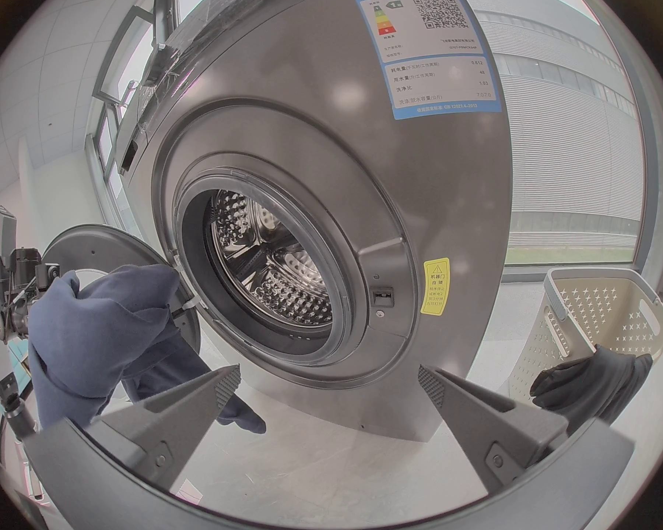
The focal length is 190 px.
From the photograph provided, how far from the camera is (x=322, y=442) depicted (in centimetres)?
38.9

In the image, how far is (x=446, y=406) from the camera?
2.69 inches

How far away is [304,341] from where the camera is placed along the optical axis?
1.108 ft

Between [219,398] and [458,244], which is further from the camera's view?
[458,244]

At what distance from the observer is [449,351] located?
166mm

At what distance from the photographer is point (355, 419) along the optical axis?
356 mm

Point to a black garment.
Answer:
(593,382)

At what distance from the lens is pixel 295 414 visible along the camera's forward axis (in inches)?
18.63

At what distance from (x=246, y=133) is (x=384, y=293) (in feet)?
0.62

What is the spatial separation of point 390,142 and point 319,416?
23.81 inches

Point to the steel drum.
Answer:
(265,260)

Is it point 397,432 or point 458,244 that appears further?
point 397,432

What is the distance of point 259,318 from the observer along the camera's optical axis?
39.5 centimetres

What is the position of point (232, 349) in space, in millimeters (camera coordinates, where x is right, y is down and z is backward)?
(-240, 205, -407)

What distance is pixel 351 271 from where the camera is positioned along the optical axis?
0.18 metres

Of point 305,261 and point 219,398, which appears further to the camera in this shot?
point 305,261

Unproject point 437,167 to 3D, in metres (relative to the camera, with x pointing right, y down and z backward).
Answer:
(0.065, -0.060, -0.102)

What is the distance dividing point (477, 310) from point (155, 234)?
518mm

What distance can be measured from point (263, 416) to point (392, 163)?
703 mm
